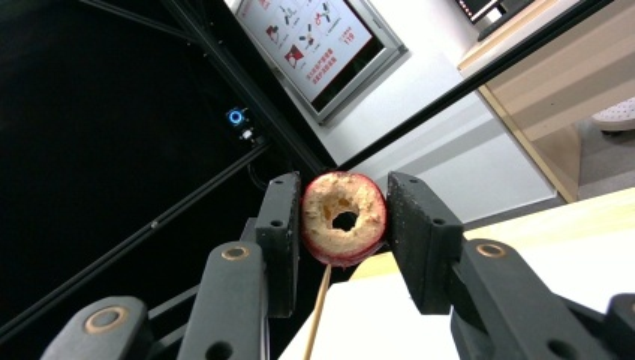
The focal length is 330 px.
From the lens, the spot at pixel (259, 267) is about 0.06 metres away.
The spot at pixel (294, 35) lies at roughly 1.65 metres from the camera.
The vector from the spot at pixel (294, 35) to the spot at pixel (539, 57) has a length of 1.08 metres.
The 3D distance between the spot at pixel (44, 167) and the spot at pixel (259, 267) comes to 1.44 metres.
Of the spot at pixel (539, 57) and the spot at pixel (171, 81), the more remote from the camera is the spot at pixel (171, 81).
